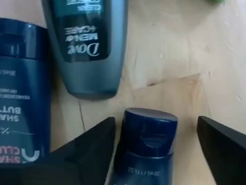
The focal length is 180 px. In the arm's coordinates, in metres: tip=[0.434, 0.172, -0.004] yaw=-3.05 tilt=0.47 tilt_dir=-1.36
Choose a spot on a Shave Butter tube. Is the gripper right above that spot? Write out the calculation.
Shave Butter tube: pixel (14, 91)
Going straight down, the gripper lands at: (160, 126)
Gap right in the picture ≈ -0.076 m
Gap up in the picture ≈ 0.019 m
Picture right, in the arm's axes = (cos(yaw), sin(yaw)) = (cos(-3.05), sin(-3.05)) = (-0.996, -0.091)
Picture up, in the arm's axes = (-sin(yaw), cos(yaw)) = (0.091, -0.996)
Move = gap right · picture right + gap up · picture up = -0.076 · (-0.996, -0.091) + 0.019 · (0.091, -0.996) = (0.077, -0.012) m
Goal = tip + move = (0.434, 0.172) + (0.077, -0.012) = (0.511, 0.160) m
Length of the move = √(0.077² + (-0.012)²) = 0.078 m
Lined up (within 0.02 m)? 0.078 ≥ 0.02, so no
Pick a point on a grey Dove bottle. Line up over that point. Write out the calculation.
Grey Dove bottle: pixel (86, 41)
Going straight down, the gripper lands at: (160, 126)
Gap right in the picture ≈ -0.037 m
Gap up in the picture ≈ 0.043 m
Picture right, in the arm's axes = (cos(yaw), sin(yaw)) = (cos(-3.05), sin(-3.05)) = (-0.996, -0.091)
Picture up, in the arm's axes = (-sin(yaw), cos(yaw)) = (0.091, -0.996)
Move = gap right · picture right + gap up · picture up = -0.037 · (-0.996, -0.091) + 0.043 · (0.091, -0.996) = (0.041, -0.039) m
Goal = tip + move = (0.434, 0.172) + (0.041, -0.039) = (0.475, 0.133) m
Length of the move = √(0.041² + (-0.039)²) = 0.057 m
Lined up before moving (within 0.02 m)? 0.057 ≥ 0.02, so no
